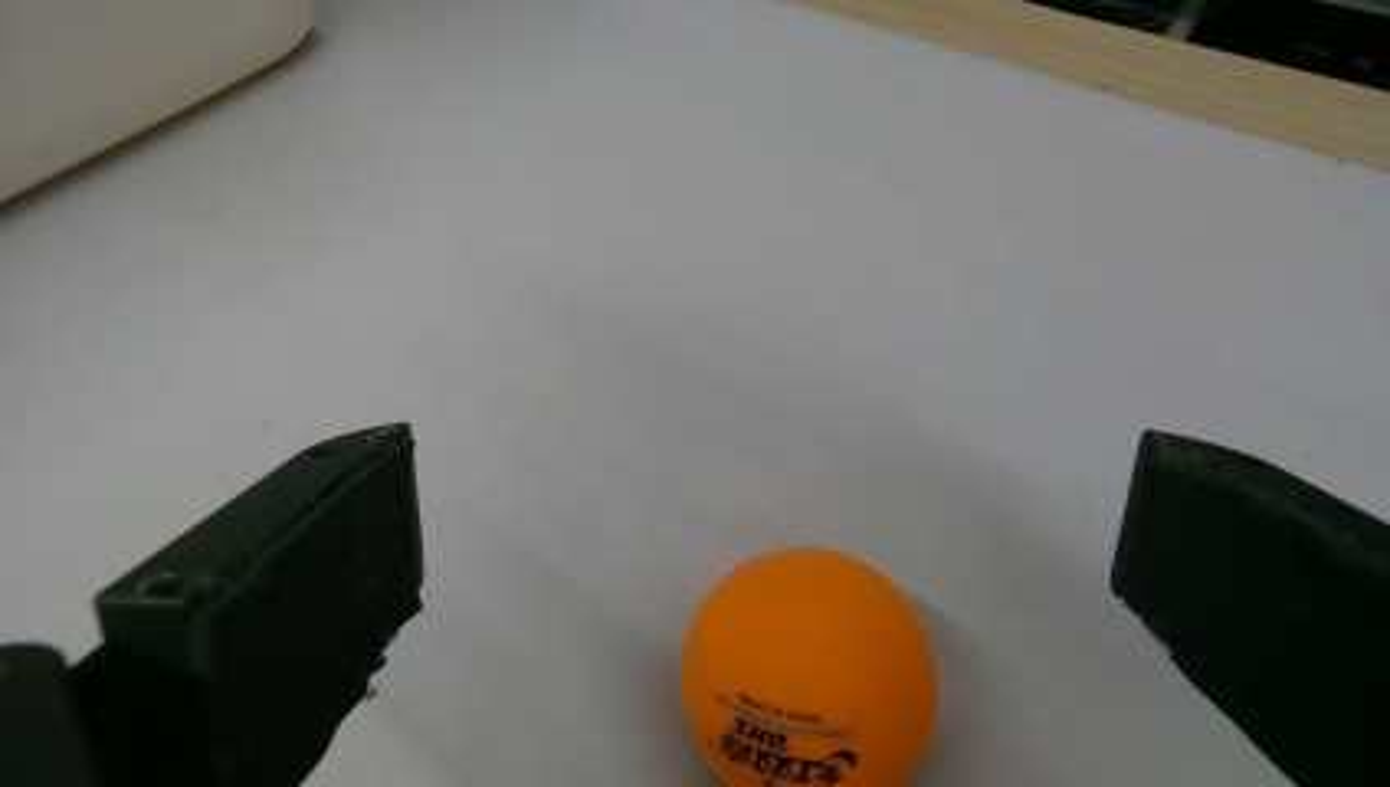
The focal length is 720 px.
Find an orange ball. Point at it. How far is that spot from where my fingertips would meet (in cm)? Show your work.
Where the fingertips would meet: at (750, 434), depth ≈ 11.2 cm
Orange ball: at (811, 667), depth ≈ 9.8 cm
Forward = object depth - fingertip depth = 9.8 - 11.2 = -1.4 cm
Right of the fingertips ≈ 0.7 cm
Down from the fingertips ≈ 3.1 cm
Straight-line distance = √(forward² + right² + down²) = √((-1.4)² + 0.7² + 3.1²) = 3.5 cm
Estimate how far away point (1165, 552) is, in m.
0.080
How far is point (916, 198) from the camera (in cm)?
20.2
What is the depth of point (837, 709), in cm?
9.6
